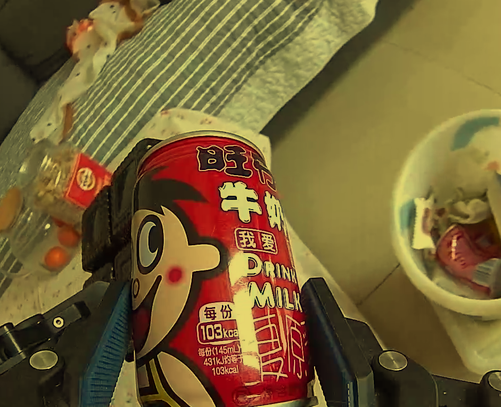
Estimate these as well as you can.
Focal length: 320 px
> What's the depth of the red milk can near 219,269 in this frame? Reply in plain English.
The camera is 9.1 centimeters from the red milk can near 219,269.
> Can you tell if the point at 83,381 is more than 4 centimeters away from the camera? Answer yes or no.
Yes
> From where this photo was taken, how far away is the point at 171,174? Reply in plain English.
The depth is 10.3 centimeters.
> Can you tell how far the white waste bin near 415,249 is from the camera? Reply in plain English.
Around 30.9 centimeters.
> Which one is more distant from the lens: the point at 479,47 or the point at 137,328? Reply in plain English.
The point at 479,47 is the farther one.
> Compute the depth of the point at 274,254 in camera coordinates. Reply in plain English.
Close to 10.0 centimeters.
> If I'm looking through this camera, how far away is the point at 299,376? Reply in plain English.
Roughly 9.0 centimeters.
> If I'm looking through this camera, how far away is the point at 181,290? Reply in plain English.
About 9.0 centimeters.
